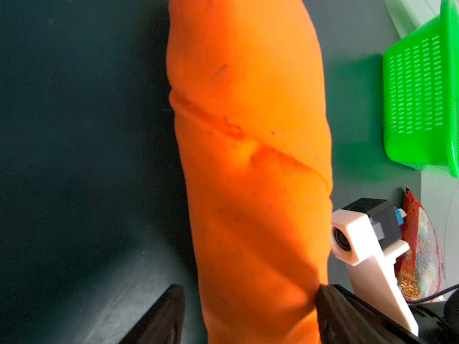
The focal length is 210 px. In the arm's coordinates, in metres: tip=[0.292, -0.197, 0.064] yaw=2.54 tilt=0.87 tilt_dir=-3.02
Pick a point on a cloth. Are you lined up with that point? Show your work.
Cloth: pixel (245, 63)
Where the gripper would land if lowered straight down: (252, 298)
Error right in the picture ≈ -0.018 m
Error up in the picture ≈ 0.090 m
Picture right, in the arm's axes = (cos(yaw), sin(yaw)) = (cos(2.54), sin(2.54)) = (-0.824, 0.566)
Picture up, in the arm's axes = (-sin(yaw), cos(yaw)) = (-0.566, -0.824)
Move = error right * picture right + error up * picture up = -0.018 * (-0.824, 0.566) + 0.090 * (-0.566, -0.824) = (-0.036, -0.084) m
Goal = tip + move = (0.292, -0.197) + (-0.036, -0.084) = (0.256, -0.281) m
Distance to move = sqrt((-0.036)^2 + (-0.084)^2) = 0.091 m
Lined up (within 0.02 m)? 0.091 >= 0.02, so no
